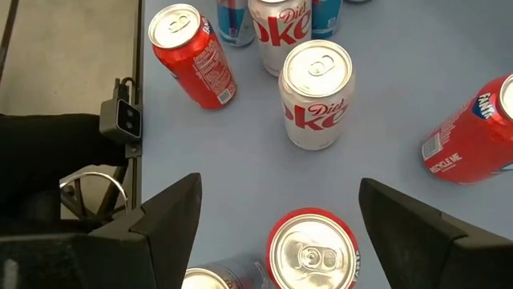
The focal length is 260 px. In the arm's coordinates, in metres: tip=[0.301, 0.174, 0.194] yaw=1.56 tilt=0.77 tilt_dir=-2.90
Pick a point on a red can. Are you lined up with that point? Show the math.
Red can: at (312, 253)
Spot straight below the gripper: (301, 213)
Offset right in the picture ≈ 0.005 m
Offset up in the picture ≈ -0.026 m
Picture right, in the arm's axes = (cos(yaw), sin(yaw)) = (cos(1.56), sin(1.56)) = (0.011, 1.000)
Picture up, in the arm's axes = (-sin(yaw), cos(yaw)) = (-1.000, 0.011)
Move = offset right * picture right + offset up * picture up = 0.005 * (0.011, 1.000) + (-0.026) * (-1.000, 0.011) = (0.026, 0.005) m
Goal = tip + move = (0.301, 0.174) + (0.026, 0.005) = (0.327, 0.179) m
Length of the move = sqrt(0.026^2 + 0.005^2) = 0.026 m
Lined up (within 0.02 m)? 0.026 >= 0.02, so no
